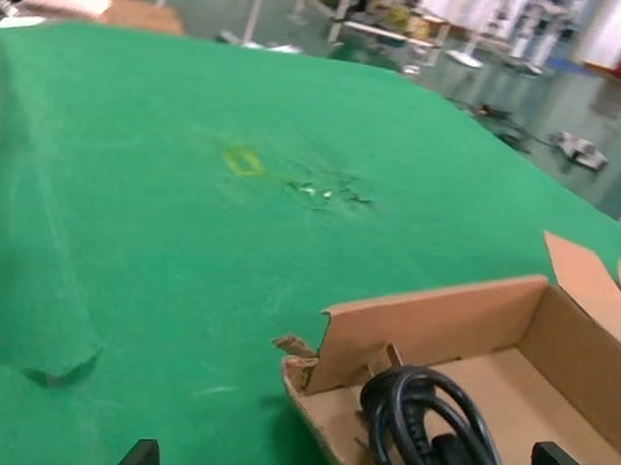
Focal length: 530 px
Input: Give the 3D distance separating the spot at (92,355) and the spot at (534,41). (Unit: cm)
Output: About 634.0 centimeters apart.
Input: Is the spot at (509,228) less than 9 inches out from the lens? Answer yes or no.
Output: no
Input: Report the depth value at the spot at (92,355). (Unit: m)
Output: 0.228 meters or so.
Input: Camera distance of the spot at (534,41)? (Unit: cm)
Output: 566.8 centimeters.
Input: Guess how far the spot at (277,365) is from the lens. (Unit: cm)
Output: Maybe 28.4 centimeters.
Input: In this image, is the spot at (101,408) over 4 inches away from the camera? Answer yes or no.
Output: yes
